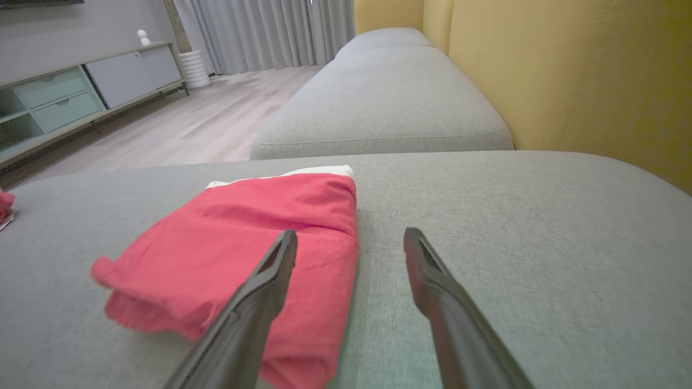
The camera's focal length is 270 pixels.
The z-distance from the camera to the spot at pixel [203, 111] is 7 ft.
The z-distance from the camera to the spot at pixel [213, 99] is 8 ft.
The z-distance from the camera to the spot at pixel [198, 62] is 9 ft.
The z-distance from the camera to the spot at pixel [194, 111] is 7 ft.
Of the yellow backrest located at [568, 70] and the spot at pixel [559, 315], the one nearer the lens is the spot at pixel [559, 315].
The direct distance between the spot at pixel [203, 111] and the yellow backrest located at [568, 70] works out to 8 ft.
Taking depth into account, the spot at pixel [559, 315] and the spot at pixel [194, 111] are 9 ft apart.
